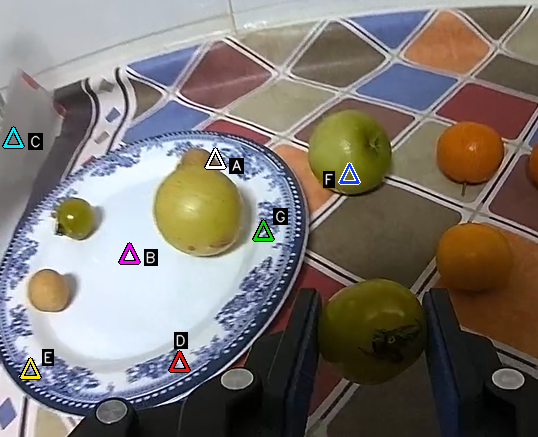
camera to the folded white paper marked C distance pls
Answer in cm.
33.1 cm.
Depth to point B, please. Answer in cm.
26.0 cm.
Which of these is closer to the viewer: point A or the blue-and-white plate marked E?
The blue-and-white plate marked E.
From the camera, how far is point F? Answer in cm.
23.3 cm.
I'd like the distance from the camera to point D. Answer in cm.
18.9 cm.
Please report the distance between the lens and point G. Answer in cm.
23.9 cm.
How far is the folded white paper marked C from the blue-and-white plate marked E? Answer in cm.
22.2 cm.
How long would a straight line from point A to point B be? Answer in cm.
8.7 cm.
